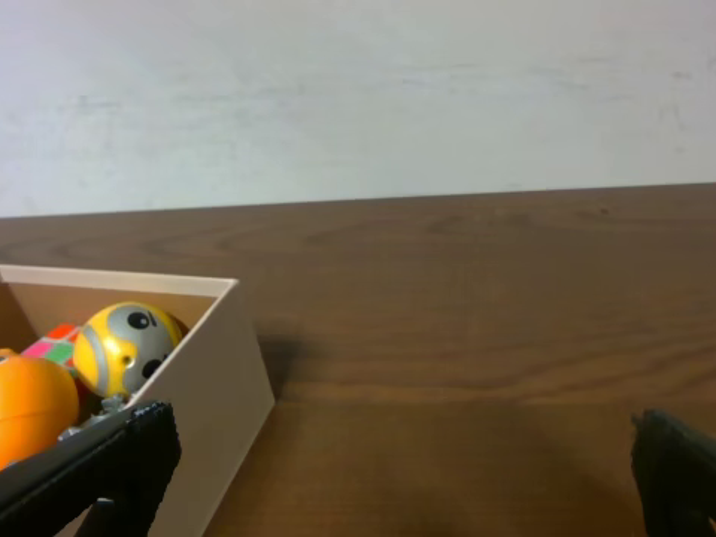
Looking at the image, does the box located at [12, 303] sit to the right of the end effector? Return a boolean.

False

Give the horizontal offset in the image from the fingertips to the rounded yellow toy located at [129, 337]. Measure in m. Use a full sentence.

The arm's lateral step to align the jaws with the rounded yellow toy located at [129, 337] is 0.153 m left.

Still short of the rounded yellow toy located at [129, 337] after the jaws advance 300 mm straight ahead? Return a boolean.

False

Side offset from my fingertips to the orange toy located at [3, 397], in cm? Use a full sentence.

In the left-right direction, the orange toy located at [3, 397] is displaced from the claw by 19.1 cm left.

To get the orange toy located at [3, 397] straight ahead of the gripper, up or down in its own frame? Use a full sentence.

To aim directly at the orange toy located at [3, 397], the end effector must shift, in its own frame, down.

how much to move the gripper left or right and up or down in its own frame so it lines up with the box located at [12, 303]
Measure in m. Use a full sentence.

The sideways and vertical offset from the gripper's axis to the box located at [12, 303] is 0.260 m left and 0.085 m down.

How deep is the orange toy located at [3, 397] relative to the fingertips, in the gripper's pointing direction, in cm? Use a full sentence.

The remaining forward travel before the fingers are even with the orange toy located at [3, 397] is 11.0 cm.

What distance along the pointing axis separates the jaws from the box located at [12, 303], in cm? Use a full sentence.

The gripper's remaining advance to be level with the box located at [12, 303] is 20.8 cm.

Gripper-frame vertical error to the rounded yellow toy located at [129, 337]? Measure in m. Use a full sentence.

In the gripper frame, the vertical correction needed to align with the rounded yellow toy located at [129, 337] is 0.078 m down.

